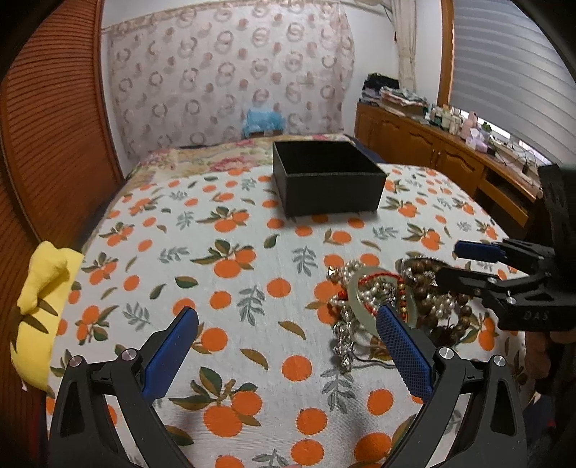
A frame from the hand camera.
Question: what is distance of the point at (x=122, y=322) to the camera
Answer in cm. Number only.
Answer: 15.5

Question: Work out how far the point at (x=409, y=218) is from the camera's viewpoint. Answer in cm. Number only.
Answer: 27.4

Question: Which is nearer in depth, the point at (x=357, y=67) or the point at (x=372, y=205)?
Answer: point at (x=372, y=205)

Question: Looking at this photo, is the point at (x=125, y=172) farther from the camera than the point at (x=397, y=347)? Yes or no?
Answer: Yes

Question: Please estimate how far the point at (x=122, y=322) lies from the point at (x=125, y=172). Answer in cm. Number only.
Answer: 234.3

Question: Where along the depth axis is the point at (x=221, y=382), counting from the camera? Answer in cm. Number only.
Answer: 13.0

